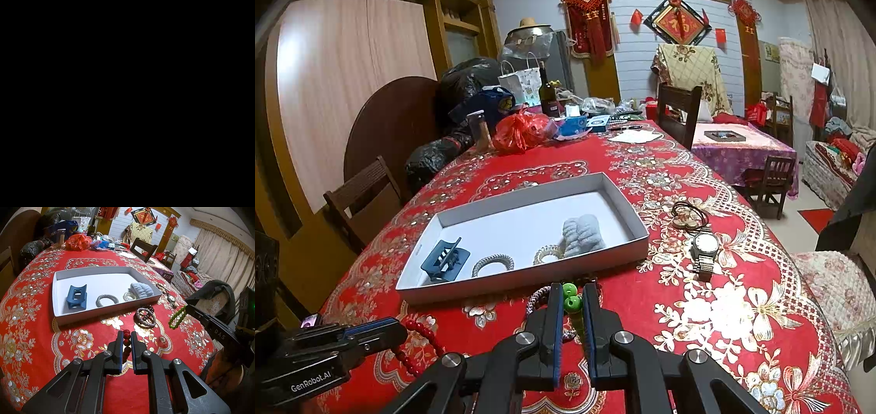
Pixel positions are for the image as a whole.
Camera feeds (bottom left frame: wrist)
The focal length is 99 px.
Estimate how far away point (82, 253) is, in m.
0.529
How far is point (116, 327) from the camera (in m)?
0.225
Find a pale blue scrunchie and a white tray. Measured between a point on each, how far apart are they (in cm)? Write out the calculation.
Pale blue scrunchie: at (141, 290), depth: about 30.2 cm
White tray: at (89, 286), depth: about 29.8 cm
Difference across the image: about 17.1 cm
Depth difference = 30.2 - 29.8 = 0.4 cm
Distance = sqrt(difference across the image^2 + depth difference^2) = sqrt(17.1^2 + 0.4^2) = 17.1 cm
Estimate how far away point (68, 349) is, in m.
0.156
